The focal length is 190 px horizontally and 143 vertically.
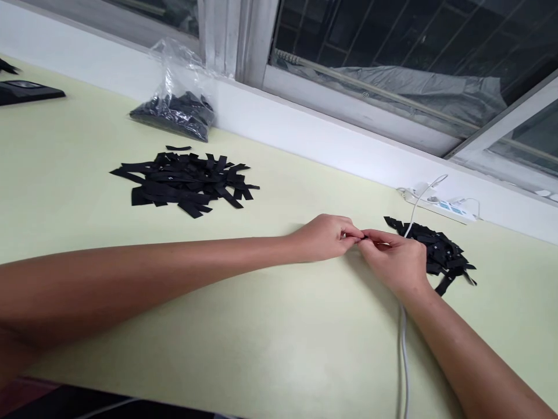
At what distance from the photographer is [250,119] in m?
0.513

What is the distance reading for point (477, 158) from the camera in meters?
0.466

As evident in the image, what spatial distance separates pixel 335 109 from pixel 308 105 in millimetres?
81

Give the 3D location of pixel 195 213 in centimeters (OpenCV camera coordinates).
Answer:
(-12.6, 0.7, 31.3)

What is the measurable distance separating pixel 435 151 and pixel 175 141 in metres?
0.744

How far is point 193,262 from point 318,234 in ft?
0.467

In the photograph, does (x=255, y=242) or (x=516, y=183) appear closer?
(x=255, y=242)

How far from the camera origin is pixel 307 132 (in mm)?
502

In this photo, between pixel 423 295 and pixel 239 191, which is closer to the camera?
pixel 423 295

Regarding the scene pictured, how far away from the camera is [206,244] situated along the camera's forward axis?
0.199 m

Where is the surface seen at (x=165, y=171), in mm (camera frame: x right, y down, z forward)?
(-194, -88, 359)

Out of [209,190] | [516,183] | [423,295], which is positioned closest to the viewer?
[423,295]

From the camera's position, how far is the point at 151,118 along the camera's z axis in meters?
0.467

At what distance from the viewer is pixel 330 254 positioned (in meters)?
0.246

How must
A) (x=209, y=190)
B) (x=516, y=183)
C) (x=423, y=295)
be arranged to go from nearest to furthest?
(x=423, y=295) < (x=209, y=190) < (x=516, y=183)

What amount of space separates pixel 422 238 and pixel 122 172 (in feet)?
1.864

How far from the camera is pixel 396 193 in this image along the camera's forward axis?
1.710 feet

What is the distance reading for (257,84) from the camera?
0.545 metres

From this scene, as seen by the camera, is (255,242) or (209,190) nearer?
(255,242)

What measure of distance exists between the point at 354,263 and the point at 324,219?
0.122 m

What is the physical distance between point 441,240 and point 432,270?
0.079 metres

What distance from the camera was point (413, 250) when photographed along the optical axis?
0.224 meters

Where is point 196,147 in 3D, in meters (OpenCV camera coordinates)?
(-0.187, -0.192, 0.466)
